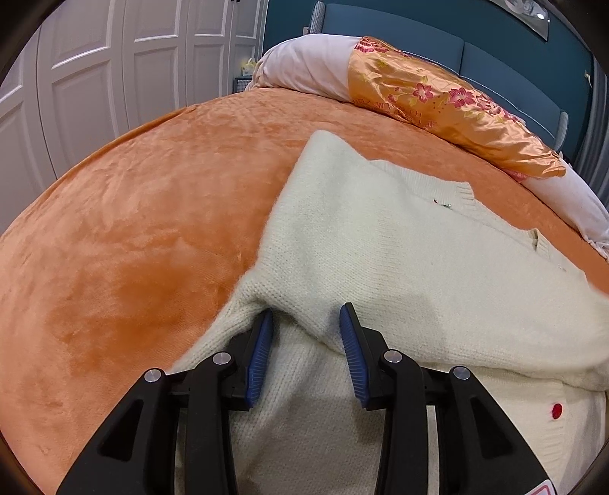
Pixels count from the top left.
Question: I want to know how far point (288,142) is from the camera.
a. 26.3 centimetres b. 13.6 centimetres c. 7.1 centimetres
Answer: a.

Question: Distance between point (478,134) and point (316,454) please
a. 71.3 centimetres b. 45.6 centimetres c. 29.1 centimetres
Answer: a.

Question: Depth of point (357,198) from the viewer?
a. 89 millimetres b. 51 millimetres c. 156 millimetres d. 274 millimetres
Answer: c.

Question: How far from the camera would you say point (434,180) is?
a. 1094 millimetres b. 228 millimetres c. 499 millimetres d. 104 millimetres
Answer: b.

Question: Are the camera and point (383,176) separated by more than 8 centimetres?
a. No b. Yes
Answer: b.

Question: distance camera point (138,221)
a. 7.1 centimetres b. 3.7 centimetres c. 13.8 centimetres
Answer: c.

